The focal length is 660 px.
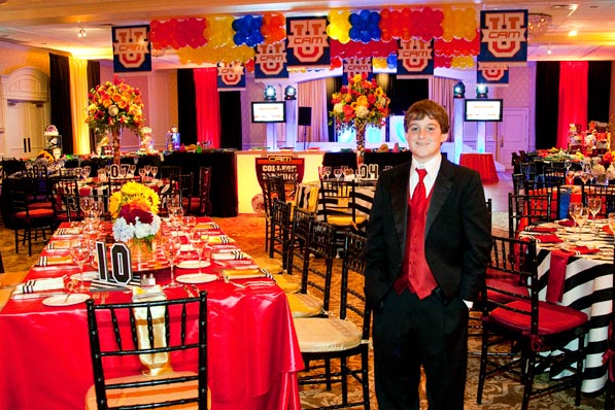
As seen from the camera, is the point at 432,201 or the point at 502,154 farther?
the point at 502,154

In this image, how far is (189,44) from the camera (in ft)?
33.1

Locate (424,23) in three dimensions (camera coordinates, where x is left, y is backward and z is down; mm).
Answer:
(-1685, -9462, -2598)

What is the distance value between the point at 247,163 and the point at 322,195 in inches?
181

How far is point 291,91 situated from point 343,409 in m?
16.2

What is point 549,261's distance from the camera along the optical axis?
13.4 feet

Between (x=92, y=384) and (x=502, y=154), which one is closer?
(x=92, y=384)

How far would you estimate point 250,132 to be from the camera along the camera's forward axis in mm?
20802

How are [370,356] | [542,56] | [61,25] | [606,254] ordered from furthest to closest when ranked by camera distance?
[542,56] > [61,25] > [370,356] > [606,254]

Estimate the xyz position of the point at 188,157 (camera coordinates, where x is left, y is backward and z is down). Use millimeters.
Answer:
(2090, -11681, -834)

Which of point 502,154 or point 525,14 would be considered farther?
point 502,154

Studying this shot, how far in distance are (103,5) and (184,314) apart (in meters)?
9.29

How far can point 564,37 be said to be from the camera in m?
14.6

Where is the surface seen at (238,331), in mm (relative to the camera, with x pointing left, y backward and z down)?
(317, -3029, 582)

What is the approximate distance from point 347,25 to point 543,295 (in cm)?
663

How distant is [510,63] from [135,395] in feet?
26.4

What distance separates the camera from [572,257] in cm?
386

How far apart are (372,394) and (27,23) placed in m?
10.3

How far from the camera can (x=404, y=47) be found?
33.4ft

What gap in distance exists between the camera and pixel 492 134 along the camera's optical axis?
20103mm

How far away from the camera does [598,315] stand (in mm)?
3716

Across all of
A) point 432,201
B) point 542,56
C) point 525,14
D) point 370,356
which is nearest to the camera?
point 432,201

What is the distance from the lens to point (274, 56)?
10287 mm
